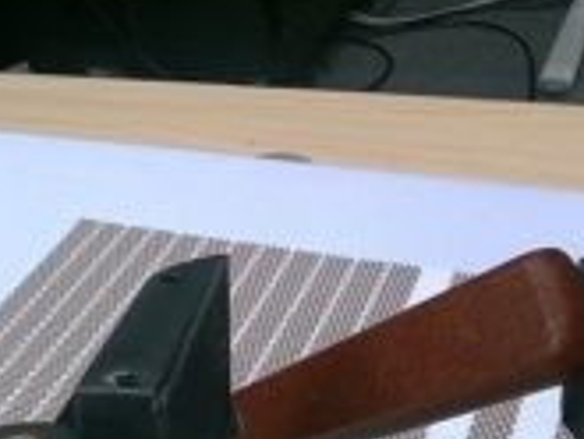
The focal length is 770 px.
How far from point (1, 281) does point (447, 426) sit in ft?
0.62

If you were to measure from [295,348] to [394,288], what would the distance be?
0.04m

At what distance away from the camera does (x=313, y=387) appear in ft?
0.44

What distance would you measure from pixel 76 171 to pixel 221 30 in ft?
4.32

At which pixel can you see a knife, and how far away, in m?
[408,366], 0.108 m

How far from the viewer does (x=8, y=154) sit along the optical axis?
393 mm

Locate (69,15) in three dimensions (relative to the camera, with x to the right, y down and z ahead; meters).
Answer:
(-0.461, -0.421, 1.641)

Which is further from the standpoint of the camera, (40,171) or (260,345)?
(40,171)

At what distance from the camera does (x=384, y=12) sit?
2.06 metres

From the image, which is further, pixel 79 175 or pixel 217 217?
pixel 79 175

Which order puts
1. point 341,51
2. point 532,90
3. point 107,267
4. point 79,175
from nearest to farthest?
point 107,267 → point 79,175 → point 532,90 → point 341,51

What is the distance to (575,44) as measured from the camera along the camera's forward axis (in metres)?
1.67

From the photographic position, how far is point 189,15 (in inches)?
63.89

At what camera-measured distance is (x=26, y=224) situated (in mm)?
340

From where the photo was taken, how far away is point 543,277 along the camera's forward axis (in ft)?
0.30

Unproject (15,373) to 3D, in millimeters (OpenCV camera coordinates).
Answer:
(-95, 54, 268)

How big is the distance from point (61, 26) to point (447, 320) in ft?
5.43

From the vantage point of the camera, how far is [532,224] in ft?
0.90
